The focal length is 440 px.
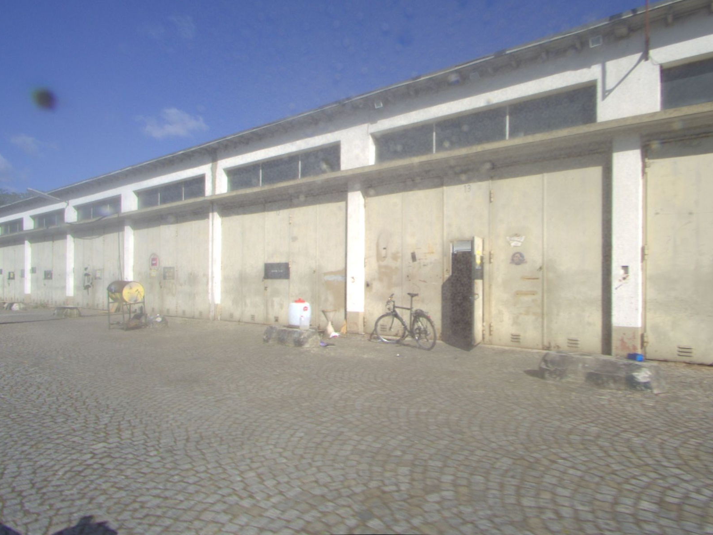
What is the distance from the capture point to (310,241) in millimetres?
12192

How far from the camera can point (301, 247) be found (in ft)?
40.7

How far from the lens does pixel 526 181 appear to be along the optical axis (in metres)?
8.52

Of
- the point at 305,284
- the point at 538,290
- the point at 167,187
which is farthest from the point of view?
the point at 167,187

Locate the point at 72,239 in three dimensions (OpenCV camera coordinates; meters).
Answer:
(-13.93, -1.30, 22.20)

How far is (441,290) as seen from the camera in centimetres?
964

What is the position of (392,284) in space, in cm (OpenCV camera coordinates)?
(88, 38, 1046)

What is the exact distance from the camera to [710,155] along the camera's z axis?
675 centimetres

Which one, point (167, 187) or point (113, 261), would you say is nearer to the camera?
point (167, 187)

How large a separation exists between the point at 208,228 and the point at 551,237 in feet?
37.1

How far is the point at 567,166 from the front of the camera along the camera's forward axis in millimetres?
8082

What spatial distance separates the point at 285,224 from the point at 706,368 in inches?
401

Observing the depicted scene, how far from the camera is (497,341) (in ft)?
28.9

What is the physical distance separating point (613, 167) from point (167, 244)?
14.9m

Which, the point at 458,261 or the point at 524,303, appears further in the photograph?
the point at 458,261

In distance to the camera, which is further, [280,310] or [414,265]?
[280,310]

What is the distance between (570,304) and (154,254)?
15.3 metres

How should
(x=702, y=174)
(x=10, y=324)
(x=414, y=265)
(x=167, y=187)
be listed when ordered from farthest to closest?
(x=167, y=187)
(x=10, y=324)
(x=414, y=265)
(x=702, y=174)

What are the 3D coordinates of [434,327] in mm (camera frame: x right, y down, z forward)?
(1506, 1101, 8336)

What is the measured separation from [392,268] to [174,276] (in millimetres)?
9776

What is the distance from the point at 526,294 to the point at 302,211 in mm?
6582

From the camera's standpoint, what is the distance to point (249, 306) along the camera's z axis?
13.8 metres

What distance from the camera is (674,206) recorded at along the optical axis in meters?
7.01
